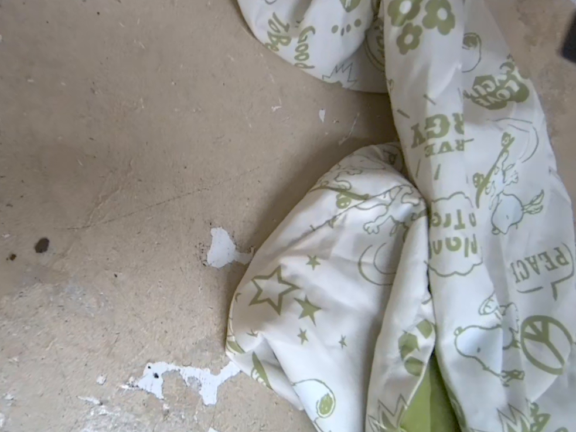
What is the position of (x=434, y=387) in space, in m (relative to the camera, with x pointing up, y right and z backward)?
(-0.080, 0.069, -0.206)

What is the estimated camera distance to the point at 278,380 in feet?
0.666

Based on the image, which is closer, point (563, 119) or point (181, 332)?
point (181, 332)

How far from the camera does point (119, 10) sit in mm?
191

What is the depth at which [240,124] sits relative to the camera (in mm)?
231

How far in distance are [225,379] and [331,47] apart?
0.619 ft

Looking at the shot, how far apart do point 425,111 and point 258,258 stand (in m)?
0.107

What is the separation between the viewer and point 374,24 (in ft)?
0.865

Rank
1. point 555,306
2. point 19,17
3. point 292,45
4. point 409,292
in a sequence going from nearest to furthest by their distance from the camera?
1. point 19,17
2. point 409,292
3. point 292,45
4. point 555,306

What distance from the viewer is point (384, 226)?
0.751ft

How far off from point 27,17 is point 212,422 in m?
0.204

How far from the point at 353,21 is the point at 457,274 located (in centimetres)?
14.8

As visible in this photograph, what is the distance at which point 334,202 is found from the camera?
22.8 cm

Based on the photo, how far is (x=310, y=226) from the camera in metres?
0.221

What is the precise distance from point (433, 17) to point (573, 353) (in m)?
0.188

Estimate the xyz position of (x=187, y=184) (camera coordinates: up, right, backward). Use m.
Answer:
(0.015, -0.054, -0.205)

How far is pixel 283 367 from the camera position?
0.187 metres

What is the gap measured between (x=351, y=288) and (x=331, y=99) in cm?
12.5

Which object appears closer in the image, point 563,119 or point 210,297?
point 210,297

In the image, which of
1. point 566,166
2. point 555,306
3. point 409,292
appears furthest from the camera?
point 566,166

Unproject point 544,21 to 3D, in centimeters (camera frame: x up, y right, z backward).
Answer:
(18.1, 24.9, -48.5)

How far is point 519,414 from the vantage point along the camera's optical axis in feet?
0.686

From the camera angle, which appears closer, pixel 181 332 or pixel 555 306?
pixel 181 332
